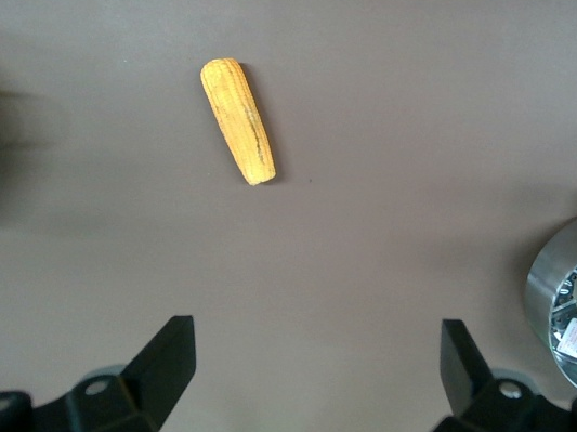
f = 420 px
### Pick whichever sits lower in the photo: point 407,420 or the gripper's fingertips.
In the photo, point 407,420 appears lower than the gripper's fingertips.

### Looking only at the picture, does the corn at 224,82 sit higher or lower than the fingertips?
In the picture, the corn at 224,82 appears higher than the fingertips.

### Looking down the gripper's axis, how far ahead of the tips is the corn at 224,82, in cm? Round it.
Looks like 33 centimeters.

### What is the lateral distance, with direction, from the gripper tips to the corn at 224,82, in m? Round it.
It's 0.13 meters left.

